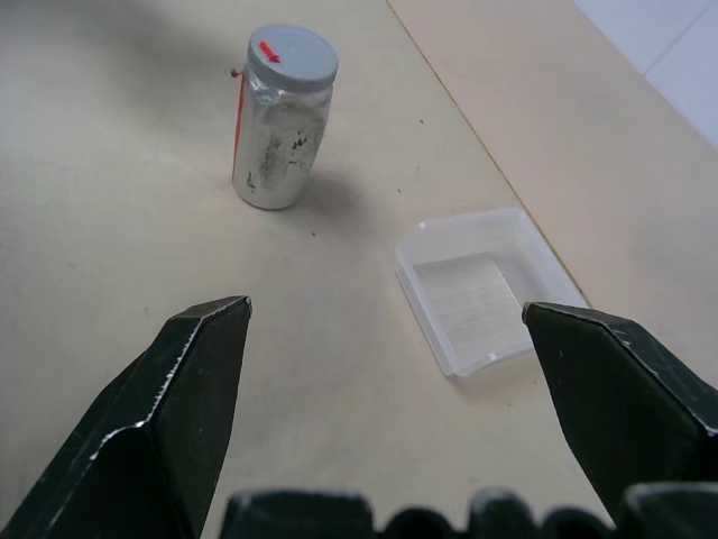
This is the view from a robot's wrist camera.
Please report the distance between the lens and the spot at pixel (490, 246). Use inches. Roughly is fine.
15 in

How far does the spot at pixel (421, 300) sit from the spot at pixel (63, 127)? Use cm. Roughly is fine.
28 cm

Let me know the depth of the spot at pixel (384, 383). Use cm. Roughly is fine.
28 cm

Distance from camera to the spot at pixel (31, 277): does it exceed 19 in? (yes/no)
No

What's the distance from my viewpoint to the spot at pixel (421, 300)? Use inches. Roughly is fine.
12 in

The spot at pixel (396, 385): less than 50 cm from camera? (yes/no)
Yes

